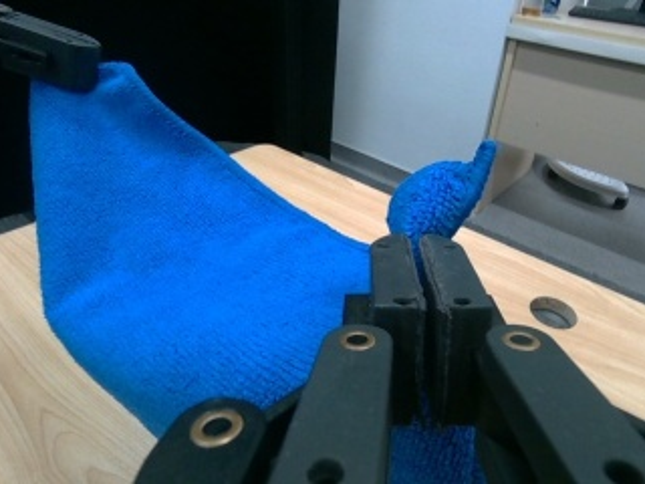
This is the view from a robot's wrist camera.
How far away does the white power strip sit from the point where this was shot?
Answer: Around 186.4 cm
